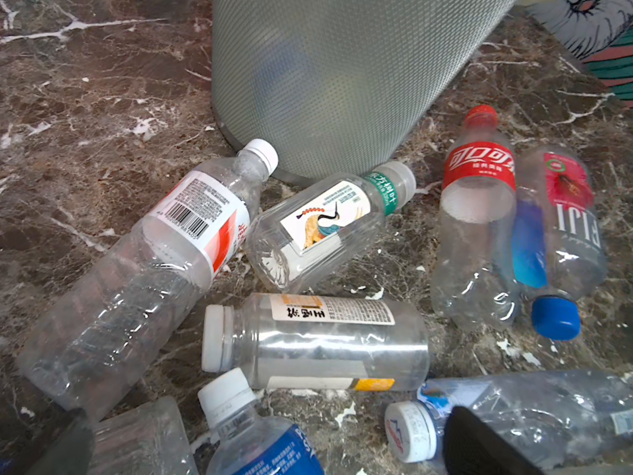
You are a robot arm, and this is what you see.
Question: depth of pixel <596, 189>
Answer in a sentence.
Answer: In this image, the depth of pixel <596, 189> is roughly 49.7 centimetres.

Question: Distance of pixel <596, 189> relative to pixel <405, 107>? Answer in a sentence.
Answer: Pixel <405, 107> and pixel <596, 189> sit about 34.4 centimetres from each other.

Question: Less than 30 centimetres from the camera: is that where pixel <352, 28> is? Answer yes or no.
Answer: yes

